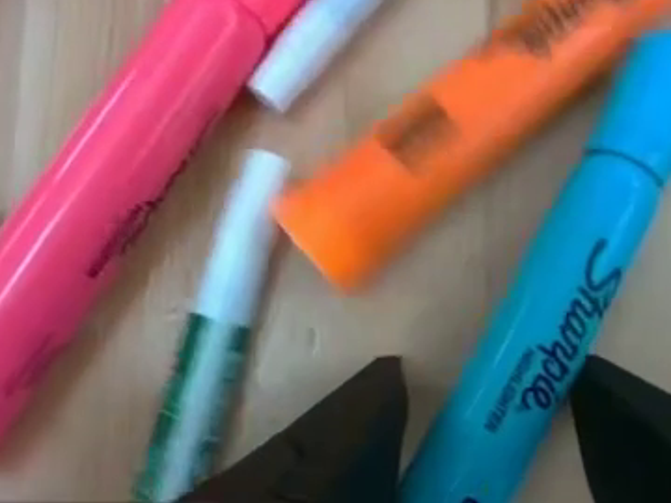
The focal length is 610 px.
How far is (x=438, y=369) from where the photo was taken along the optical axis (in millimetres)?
103

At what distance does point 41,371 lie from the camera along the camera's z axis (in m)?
0.11

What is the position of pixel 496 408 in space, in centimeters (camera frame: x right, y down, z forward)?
(2.4, 2.4, 8.7)

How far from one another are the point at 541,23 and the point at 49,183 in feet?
0.27

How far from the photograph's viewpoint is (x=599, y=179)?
90mm

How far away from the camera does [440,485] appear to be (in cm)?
8.8

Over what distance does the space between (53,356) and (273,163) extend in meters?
0.05

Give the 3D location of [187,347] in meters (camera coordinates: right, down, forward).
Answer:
(-0.024, 0.016, 0.104)

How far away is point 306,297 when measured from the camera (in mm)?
108

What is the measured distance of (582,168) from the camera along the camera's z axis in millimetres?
94

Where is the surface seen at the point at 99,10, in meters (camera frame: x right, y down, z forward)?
(-0.042, -0.043, 0.119)

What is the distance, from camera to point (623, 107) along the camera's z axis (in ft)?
0.30

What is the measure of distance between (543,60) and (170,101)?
0.06m

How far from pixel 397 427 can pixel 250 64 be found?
0.07m

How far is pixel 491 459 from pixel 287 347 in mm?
40

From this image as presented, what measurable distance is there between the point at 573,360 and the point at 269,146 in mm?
64

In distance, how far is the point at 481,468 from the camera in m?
0.09

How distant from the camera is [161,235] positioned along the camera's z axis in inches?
4.42
